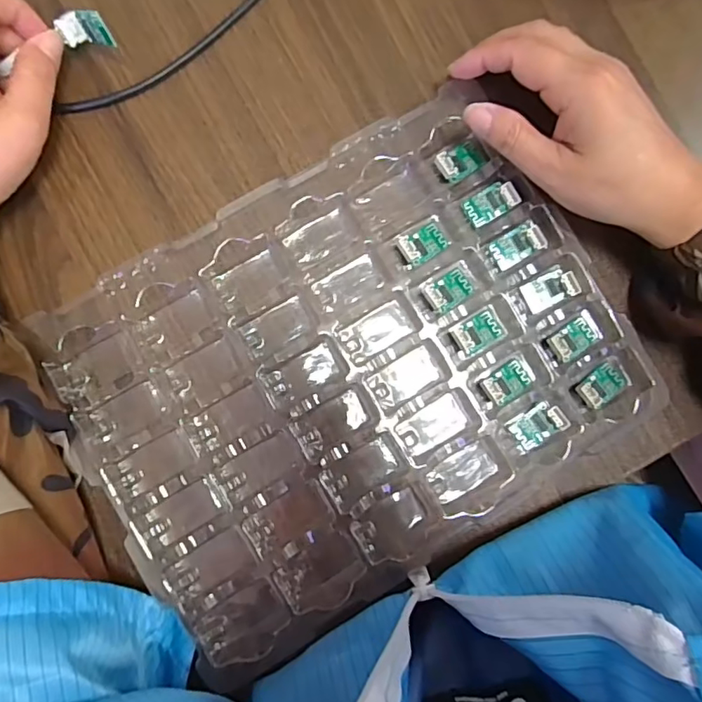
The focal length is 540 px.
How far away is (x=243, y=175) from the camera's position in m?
0.300

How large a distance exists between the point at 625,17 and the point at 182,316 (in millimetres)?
314

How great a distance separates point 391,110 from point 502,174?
7.4 cm

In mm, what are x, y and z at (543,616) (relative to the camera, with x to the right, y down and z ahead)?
(73, 100, 203)

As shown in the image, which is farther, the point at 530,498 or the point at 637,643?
the point at 530,498

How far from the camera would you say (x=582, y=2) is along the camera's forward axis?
31.7cm

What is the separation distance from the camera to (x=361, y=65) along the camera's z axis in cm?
30.9

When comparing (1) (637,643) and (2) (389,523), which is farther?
(2) (389,523)

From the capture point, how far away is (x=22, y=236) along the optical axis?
0.290 meters

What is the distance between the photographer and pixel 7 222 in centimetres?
28.9

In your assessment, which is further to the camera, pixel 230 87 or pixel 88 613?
pixel 230 87

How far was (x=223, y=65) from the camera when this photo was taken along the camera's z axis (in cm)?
30.2

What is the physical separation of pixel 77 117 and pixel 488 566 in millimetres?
322

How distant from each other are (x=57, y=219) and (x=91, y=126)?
5.6cm

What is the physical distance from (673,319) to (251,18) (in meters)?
0.286

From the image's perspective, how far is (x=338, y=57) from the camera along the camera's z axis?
30.9cm

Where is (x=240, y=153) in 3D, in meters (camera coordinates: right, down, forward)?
(-0.062, -0.111, 0.301)

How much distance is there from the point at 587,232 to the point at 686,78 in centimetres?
11.1

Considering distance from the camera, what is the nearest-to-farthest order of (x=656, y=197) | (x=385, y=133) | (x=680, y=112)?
1. (x=656, y=197)
2. (x=385, y=133)
3. (x=680, y=112)

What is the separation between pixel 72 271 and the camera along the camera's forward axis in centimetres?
28.9

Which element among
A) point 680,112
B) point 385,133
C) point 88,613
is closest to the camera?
point 88,613

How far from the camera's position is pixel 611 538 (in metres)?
0.249

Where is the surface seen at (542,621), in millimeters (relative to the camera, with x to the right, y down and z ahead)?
(73, 103, 203)
